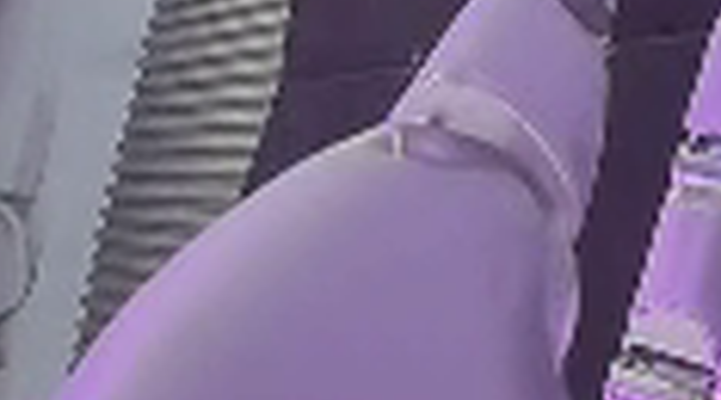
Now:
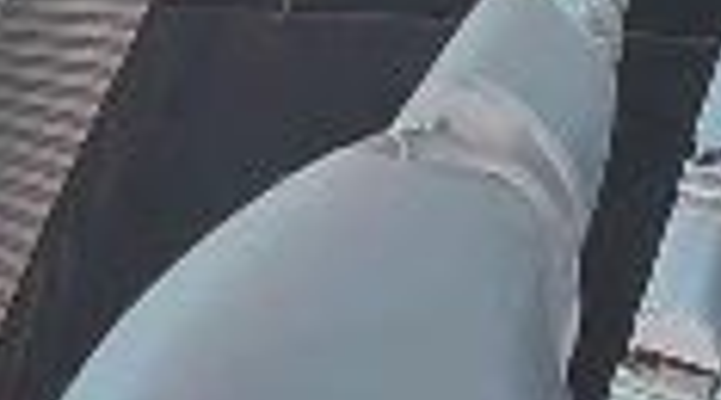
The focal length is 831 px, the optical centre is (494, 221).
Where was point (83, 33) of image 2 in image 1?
[218, 120]
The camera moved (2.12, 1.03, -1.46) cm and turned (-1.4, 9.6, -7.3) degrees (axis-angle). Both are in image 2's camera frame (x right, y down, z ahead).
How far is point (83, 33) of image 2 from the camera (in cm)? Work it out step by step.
Same point in image 1: (218, 120)
Lens distortion: too large to triangulate
Estimated depth ≈ 134.2 cm
